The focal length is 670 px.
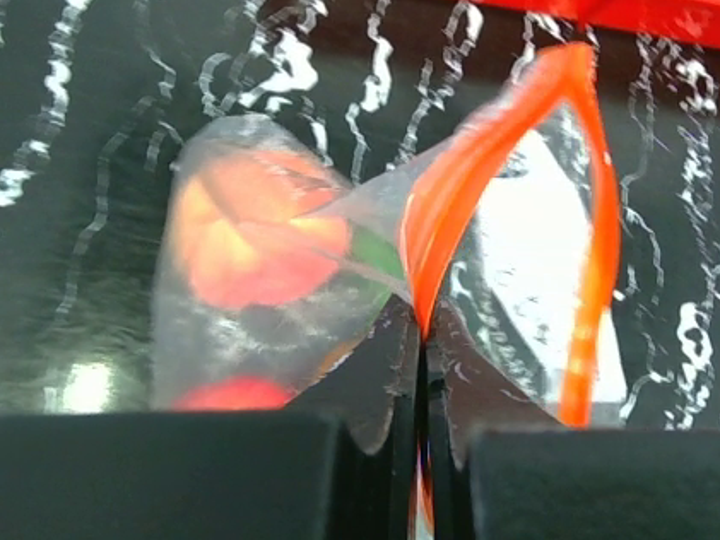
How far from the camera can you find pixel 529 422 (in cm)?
8.0

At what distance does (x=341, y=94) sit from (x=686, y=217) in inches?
10.05

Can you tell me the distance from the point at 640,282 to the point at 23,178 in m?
0.37

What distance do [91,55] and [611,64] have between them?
1.120 feet

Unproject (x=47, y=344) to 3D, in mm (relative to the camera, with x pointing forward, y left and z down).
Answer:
(355, 155, 37)

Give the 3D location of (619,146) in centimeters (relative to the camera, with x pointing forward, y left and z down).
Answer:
(44.6, -18.2, -8.7)

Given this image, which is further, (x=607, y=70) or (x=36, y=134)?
(x=607, y=70)

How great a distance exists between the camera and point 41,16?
38.3 cm

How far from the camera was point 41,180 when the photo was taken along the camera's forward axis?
14.48 inches

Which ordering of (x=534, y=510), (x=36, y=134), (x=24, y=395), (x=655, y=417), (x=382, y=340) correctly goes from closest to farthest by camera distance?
(x=534, y=510) → (x=382, y=340) → (x=24, y=395) → (x=36, y=134) → (x=655, y=417)

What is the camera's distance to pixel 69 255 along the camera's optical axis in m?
0.36

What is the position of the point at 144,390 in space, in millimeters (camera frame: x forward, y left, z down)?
(358, 109, 61)

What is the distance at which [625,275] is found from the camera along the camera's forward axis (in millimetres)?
428

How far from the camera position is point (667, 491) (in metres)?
0.03

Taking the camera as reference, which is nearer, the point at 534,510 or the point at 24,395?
the point at 534,510

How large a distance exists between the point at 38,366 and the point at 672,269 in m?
0.39

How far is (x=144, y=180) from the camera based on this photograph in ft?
1.24

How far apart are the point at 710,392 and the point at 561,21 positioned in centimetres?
27.8

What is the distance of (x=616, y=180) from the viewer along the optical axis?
0.44 metres

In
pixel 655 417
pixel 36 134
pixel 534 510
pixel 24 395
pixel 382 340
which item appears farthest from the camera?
pixel 655 417

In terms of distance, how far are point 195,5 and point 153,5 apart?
0.02 metres

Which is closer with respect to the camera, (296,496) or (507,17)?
(296,496)

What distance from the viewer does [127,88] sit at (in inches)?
15.17
